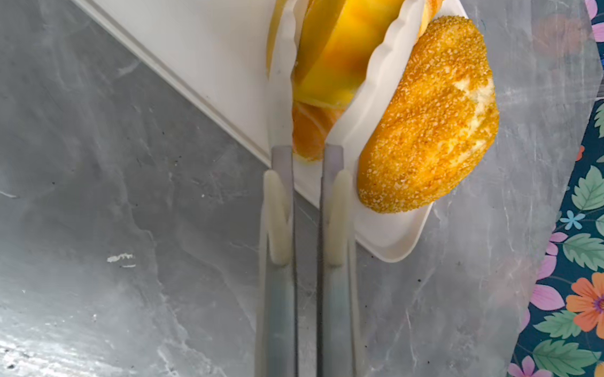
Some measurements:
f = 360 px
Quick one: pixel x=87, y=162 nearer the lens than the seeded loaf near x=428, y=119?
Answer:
yes
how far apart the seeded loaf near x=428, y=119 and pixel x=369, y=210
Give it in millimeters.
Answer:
78 millimeters
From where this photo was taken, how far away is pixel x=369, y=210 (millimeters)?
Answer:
287 millimeters
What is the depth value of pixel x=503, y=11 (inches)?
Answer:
15.6 inches
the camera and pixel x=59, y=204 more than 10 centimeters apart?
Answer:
yes
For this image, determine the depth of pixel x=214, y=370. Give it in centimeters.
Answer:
21.9 centimeters
